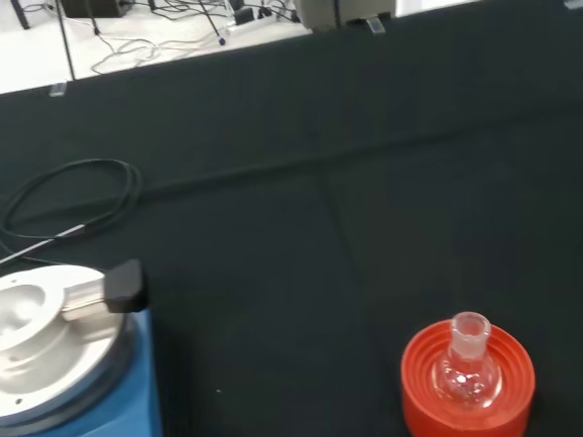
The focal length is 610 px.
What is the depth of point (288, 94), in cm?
85.8
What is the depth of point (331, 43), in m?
0.952
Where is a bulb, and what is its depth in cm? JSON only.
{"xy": [465, 373], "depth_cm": 43.9}
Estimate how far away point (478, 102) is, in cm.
79.6
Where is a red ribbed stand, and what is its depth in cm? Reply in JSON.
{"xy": [458, 434], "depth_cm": 42.4}
